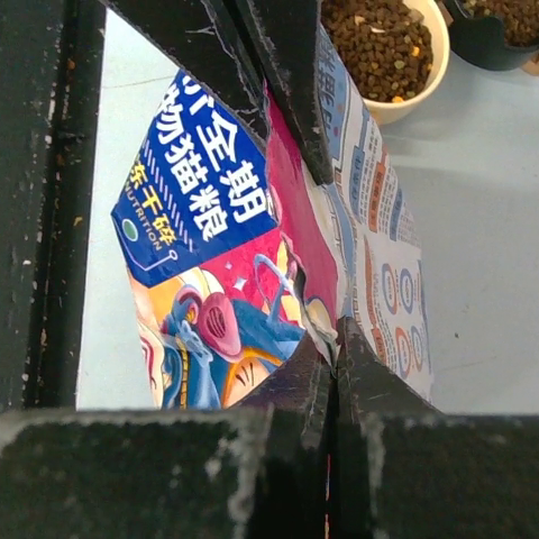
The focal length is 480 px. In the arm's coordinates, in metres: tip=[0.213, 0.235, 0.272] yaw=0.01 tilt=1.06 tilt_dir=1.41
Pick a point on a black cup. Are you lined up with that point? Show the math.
Black cup: pixel (477, 34)
Spot straight below the gripper: (244, 337)
Error right in the picture ≈ 0.190 m
Error up in the picture ≈ 0.267 m
Picture right, in the arm's axes = (cos(yaw), sin(yaw)) = (cos(0.01), sin(0.01)) = (1.000, 0.010)
Picture up, in the arm's axes = (-sin(yaw), cos(yaw)) = (-0.010, 1.000)
Move = error right × picture right + error up × picture up = 0.190 × (1.000, 0.010) + 0.267 × (-0.010, 1.000) = (0.187, 0.269) m
Target = tip + move = (0.213, 0.235) + (0.187, 0.269) = (0.400, 0.504) m
Distance to move = √(0.187² + 0.269²) = 0.328 m
Lined up (within 0.02 m)? 0.328 ≥ 0.02, so no
